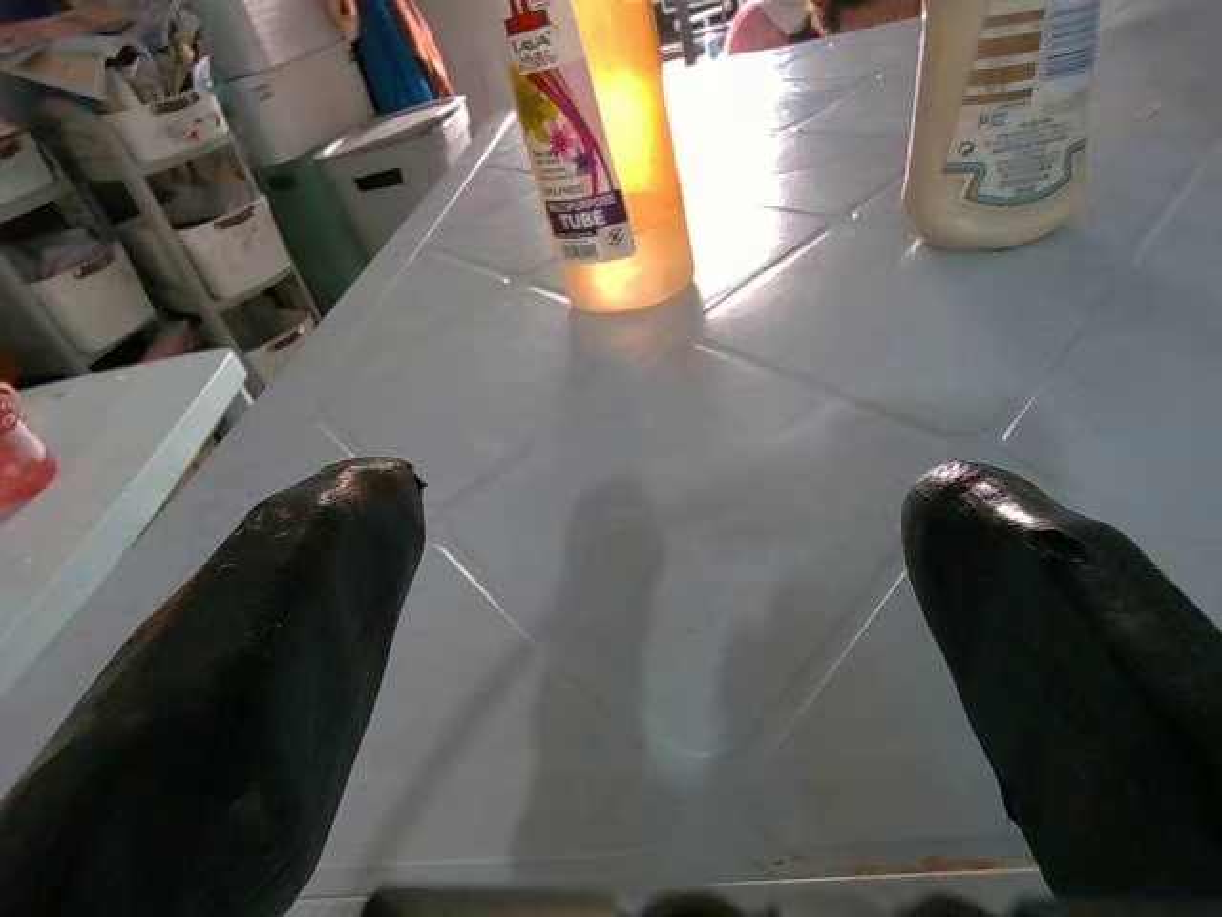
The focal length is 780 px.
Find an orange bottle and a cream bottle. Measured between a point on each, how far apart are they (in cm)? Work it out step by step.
Orange bottle: at (613, 155), depth ≈ 27.3 cm
Cream bottle: at (1003, 115), depth ≈ 25.0 cm
Gap in the image plane ≈ 12.6 cm
Depth gap = 27.3 - 25.0 = 2.3 cm
Distance = √(gap in the image plane² + depth gap²) = √(12.6² + 2.3²) = 12.8 cm
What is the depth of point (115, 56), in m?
1.299
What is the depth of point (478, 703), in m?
0.168
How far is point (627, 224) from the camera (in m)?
0.290
